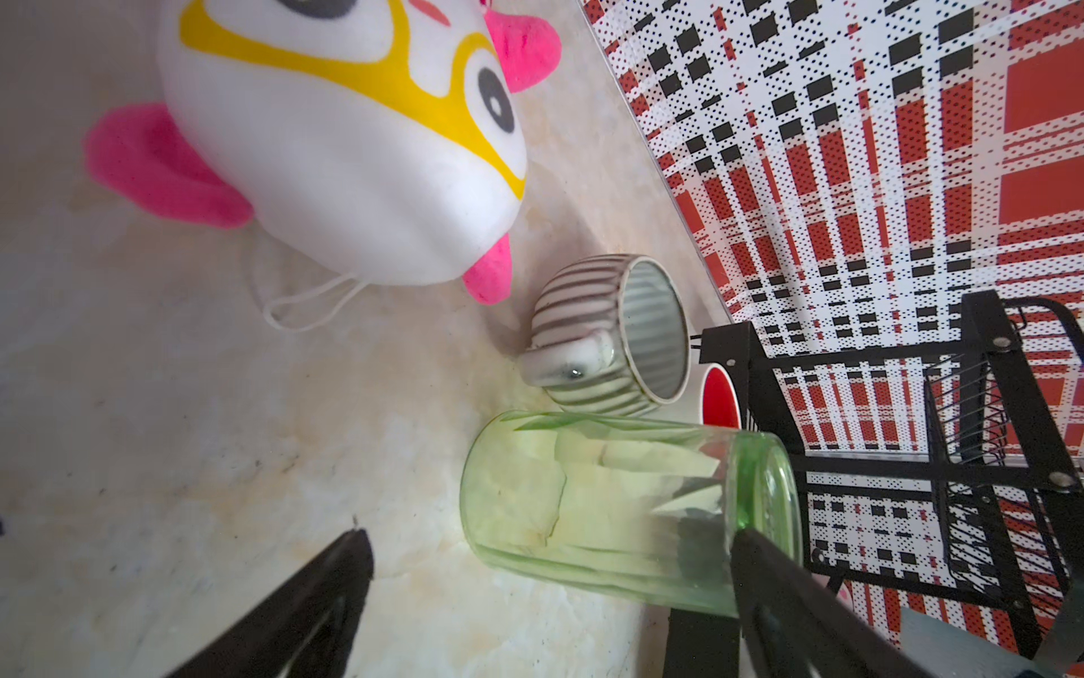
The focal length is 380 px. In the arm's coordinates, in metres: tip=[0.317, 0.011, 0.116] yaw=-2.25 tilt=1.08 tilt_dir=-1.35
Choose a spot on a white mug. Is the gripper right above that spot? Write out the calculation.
White mug: pixel (607, 356)
Where the gripper would land: (362, 514)
Gap right in the image ≈ 0.082 m
Gap up in the image ≈ 0.067 m
Image right, in the arm's axes = (cos(yaw), sin(yaw)) = (cos(-2.25), sin(-2.25)) = (-0.628, -0.778)
Image up, in the arm's axes = (-sin(yaw), cos(yaw)) = (0.778, -0.628)
Move = gap right × image right + gap up × image up = 0.082 × (-0.628, -0.778) + 0.067 × (0.778, -0.628) = (0.001, -0.106) m
New position = tip + move = (0.317, 0.011) + (0.001, -0.106) = (0.318, -0.095) m
Distance to move = √(0.001² + (-0.106)²) = 0.106 m
Lined up (within 0.02 m)? 0.106 ≥ 0.02, so no
